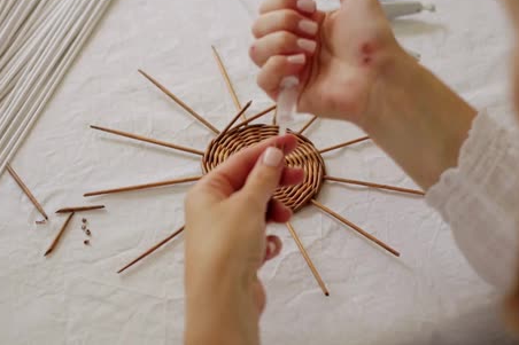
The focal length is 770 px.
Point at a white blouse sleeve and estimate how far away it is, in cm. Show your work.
Position in the image: (488, 198)
Edge pixels: (488, 116), (488, 281)
Size in pixels = 281 - 116 = 165 px
Physical size ~ 12.8 cm
Distance from the camera = focal length * physical size / size in pixels = 770 * 12.8 / 165 = 59.7 cm
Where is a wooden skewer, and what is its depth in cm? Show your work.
Position in the image: (141, 186)
Edge pixels: (84, 195), (201, 177)
Size in pixels = sqrt((201 - 84)**2 + (195 - 177)**2) = 118 px
Physical size ~ 10.9 cm
Distance from the camera = focal length * physical size / size in pixels = 770 * 10.9 / 118 = 71.1 cm
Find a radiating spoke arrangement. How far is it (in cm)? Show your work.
Position in the image: (222, 134)
Edge pixels: (93, 127), (421, 194)
Size in pixels = sqrt((421 - 93)**2 + (194 - 127)**2) = 335 px
Physical size ~ 32.8 cm
Distance from the camera = focal length * physical size / size in pixels = 770 * 32.8 / 335 = 75.4 cm
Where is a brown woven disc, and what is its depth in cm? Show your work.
Position in the image: (292, 159)
Edge pixels: (214, 139), (323, 180)
Size in pixels = sqrt((323 - 214)**2 + (180 - 139)**2) = 116 px
Physical size ~ 11.0 cm
Distance from the camera = focal length * physical size / size in pixels = 770 * 11.0 / 116 = 73.0 cm
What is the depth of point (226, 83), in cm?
77.9
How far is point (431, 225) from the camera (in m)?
0.685
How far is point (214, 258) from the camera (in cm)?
54.3
